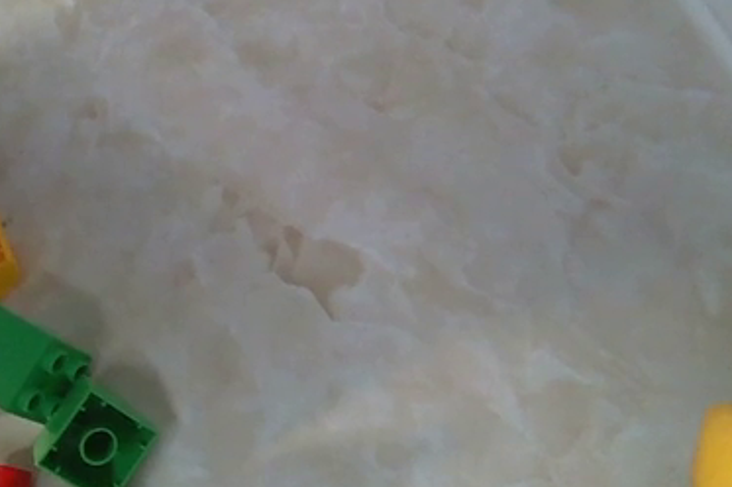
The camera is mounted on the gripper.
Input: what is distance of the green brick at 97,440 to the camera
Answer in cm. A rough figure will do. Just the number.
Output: 28
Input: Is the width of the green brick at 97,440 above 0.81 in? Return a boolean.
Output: True
